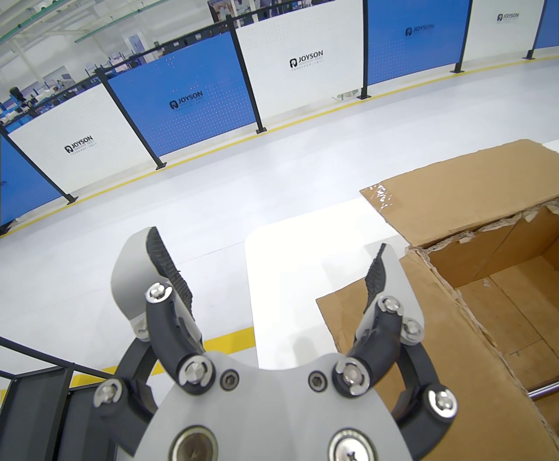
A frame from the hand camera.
Q: Q: distance between the box located at column 458, row 201 and the point at column 350, row 181 (m)? Return JSON.
A: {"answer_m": 1.51}
Q: If I'm looking through this camera, how far away is the point at column 117, row 87 (m)? Return JSON.
A: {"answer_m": 2.08}
Q: Ranking the table located at column 282, row 323 and the box located at column 458, row 201 by distance from the camera, which comes out farther? Return JSON.
A: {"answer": "table"}
